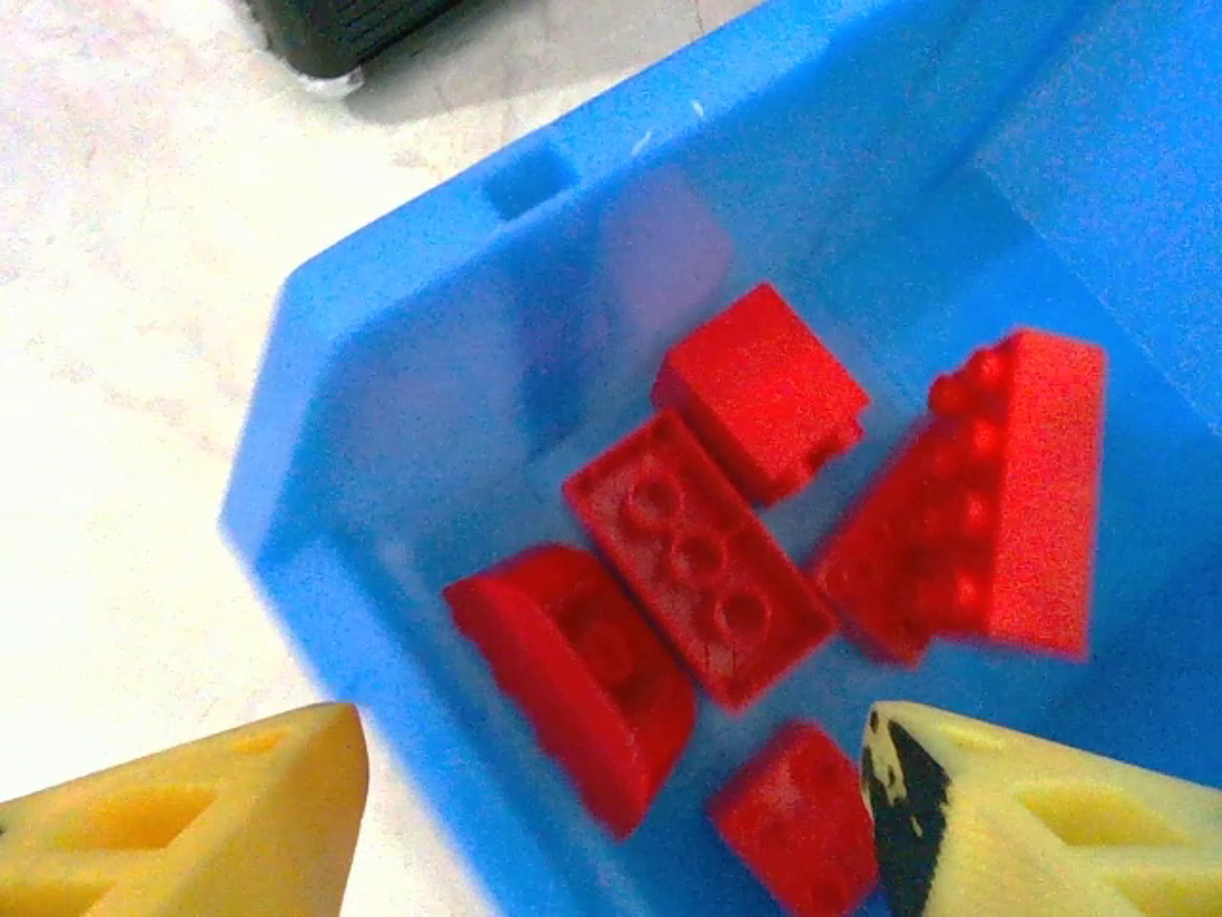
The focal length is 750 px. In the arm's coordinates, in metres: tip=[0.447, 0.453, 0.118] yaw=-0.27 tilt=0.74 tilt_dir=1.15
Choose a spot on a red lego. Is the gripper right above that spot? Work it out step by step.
Red lego: at (766, 396)
Spot straight below the gripper: (574, 718)
Gap right in the picture ≈ 0.043 m
Gap up in the picture ≈ 0.068 m
Picture right, in the arm's axes = (cos(yaw), sin(yaw)) = (cos(-0.27), sin(-0.27)) = (0.964, -0.267)
Picture up, in the arm's axes = (-sin(yaw), cos(yaw)) = (0.267, 0.964)
Move = gap right × picture right + gap up × picture up = 0.043 × (0.964, -0.267) + 0.068 × (0.267, 0.964) = (0.060, 0.054) m
Goal = tip + move = (0.447, 0.453) + (0.060, 0.054) = (0.507, 0.507) m
Distance to move = √(0.060² + 0.054²) = 0.081 m
Lined up (within 0.02 m)? 0.081 ≥ 0.02, so no
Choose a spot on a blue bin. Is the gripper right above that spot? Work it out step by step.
Blue bin: at (860, 176)
Spot straight below the gripper: (574, 718)
Gap right in the picture ≈ 0.062 m
Gap up in the picture ≈ 0.113 m
Picture right, in the arm's axes = (cos(yaw), sin(yaw)) = (cos(-0.27), sin(-0.27)) = (0.964, -0.267)
Picture up, in the arm's axes = (-sin(yaw), cos(yaw)) = (0.267, 0.964)
Move = gap right × picture right + gap up × picture up = 0.062 × (0.964, -0.267) + 0.113 × (0.267, 0.964) = (0.090, 0.092) m
Goal = tip + move = (0.447, 0.453) + (0.090, 0.092) = (0.537, 0.545) m
Distance to move = √(0.090² + 0.092²) = 0.129 m
Lined up (within 0.02 m)? 0.129 ≥ 0.02, so no
